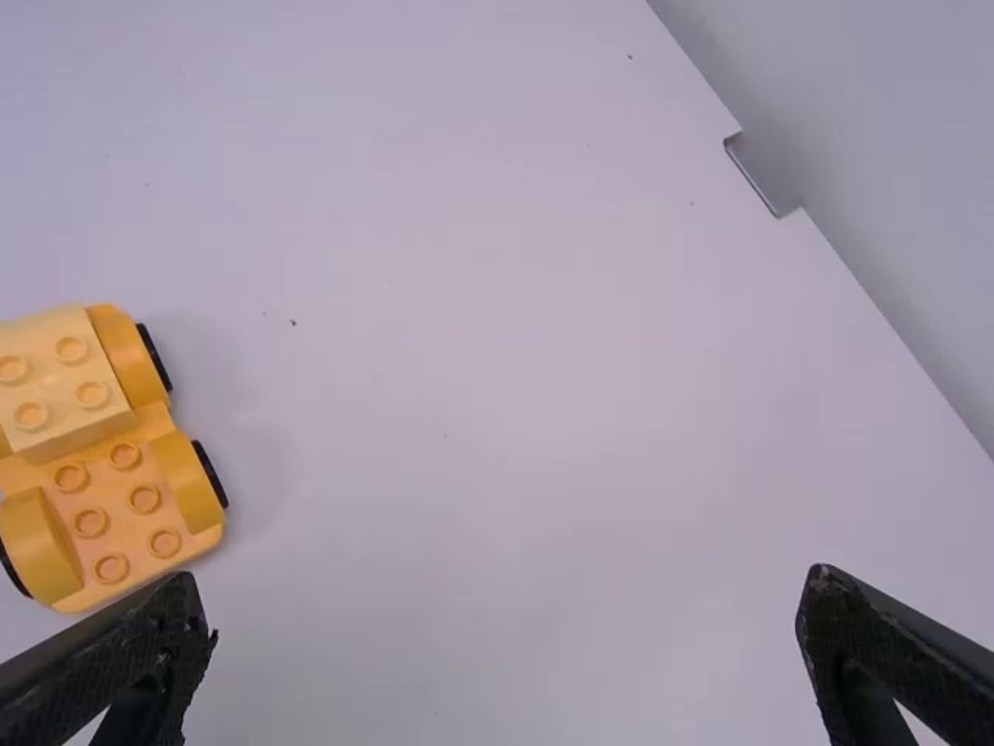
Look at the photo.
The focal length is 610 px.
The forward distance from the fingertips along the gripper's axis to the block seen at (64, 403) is 0.09m.
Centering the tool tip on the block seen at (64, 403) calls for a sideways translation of 0.13m left.
